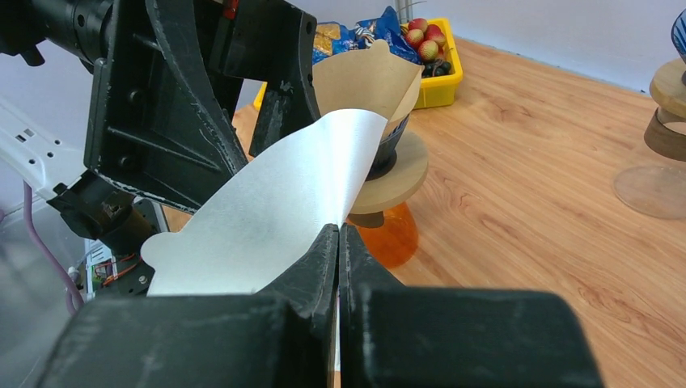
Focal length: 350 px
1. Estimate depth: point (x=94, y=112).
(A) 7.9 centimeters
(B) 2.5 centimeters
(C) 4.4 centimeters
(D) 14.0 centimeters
D
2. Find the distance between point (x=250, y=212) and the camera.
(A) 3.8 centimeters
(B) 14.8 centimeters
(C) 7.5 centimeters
B
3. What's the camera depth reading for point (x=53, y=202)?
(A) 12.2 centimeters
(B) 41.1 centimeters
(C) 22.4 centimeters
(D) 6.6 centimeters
B
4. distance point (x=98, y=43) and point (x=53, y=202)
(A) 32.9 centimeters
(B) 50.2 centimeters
A
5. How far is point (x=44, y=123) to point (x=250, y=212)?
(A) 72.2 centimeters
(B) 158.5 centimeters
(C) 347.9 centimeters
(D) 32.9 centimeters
A
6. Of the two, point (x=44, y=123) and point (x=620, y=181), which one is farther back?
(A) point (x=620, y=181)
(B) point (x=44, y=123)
B
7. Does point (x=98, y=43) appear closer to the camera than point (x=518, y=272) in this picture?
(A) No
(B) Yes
B
